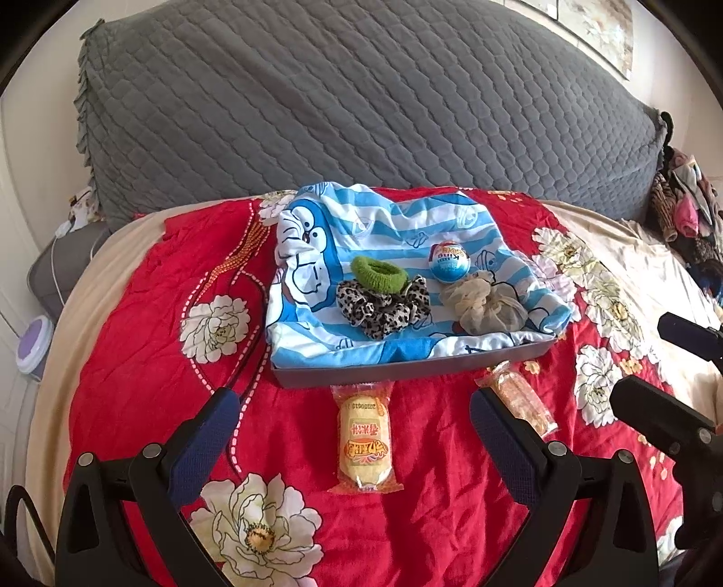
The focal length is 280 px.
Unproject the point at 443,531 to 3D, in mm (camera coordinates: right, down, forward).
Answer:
(68, 177, 164)

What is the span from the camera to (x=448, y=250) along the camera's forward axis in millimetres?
319

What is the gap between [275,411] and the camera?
0.781 feet

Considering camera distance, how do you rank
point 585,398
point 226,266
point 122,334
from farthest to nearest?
point 226,266 → point 122,334 → point 585,398

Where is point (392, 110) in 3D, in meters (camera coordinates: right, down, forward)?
(0.072, -0.417, 0.475)

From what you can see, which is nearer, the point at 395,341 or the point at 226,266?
the point at 395,341

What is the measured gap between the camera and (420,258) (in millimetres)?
373

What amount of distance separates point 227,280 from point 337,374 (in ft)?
0.649

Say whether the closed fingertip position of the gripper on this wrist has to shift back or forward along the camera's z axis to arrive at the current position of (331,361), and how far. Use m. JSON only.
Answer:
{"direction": "forward", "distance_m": 0.097}

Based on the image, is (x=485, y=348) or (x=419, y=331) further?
(x=419, y=331)

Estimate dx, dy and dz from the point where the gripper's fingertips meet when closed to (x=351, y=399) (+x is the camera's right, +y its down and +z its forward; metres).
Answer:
(-0.005, 0.042, 0.099)

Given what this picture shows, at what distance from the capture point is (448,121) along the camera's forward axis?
0.499m

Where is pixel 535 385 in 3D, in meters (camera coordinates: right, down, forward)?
(0.190, 0.081, 0.247)

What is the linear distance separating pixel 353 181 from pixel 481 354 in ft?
1.562

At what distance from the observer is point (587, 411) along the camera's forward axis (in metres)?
0.216

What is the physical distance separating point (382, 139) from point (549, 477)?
615 mm

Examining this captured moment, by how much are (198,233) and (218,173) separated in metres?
0.200

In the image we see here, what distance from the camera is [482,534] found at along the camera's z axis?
16.0 cm

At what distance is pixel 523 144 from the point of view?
21.34 inches

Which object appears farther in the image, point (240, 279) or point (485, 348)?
point (240, 279)

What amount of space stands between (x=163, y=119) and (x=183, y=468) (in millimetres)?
652

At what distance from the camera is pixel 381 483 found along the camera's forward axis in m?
0.187

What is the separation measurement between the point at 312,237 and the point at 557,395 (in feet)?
1.149

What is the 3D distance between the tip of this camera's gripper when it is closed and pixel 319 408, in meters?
0.131

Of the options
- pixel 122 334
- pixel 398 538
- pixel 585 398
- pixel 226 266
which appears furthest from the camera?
pixel 226 266

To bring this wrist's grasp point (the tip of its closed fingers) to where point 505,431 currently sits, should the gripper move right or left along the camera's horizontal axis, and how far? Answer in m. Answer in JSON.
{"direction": "right", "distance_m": 0.049}

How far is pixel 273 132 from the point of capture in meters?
0.468
